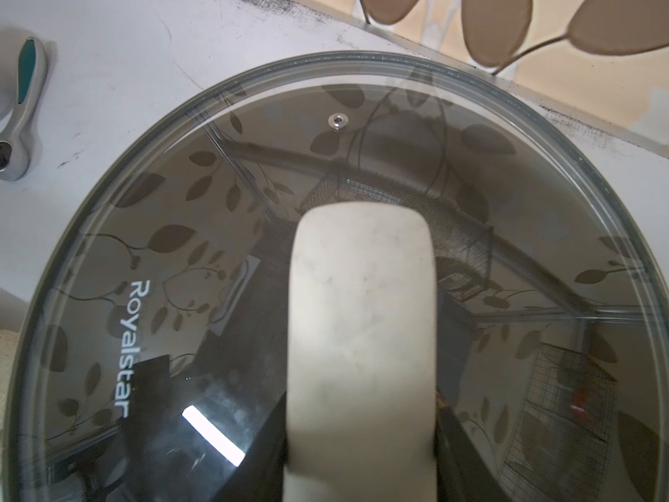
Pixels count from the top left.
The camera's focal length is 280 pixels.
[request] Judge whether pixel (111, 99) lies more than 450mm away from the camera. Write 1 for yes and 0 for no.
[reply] 0
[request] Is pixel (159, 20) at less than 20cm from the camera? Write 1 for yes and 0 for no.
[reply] 0
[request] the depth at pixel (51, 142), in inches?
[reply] 11.3in
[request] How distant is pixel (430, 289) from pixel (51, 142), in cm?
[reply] 38.2cm
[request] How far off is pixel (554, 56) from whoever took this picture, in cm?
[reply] 26.7cm
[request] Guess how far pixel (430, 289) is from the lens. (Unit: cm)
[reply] 7.8cm
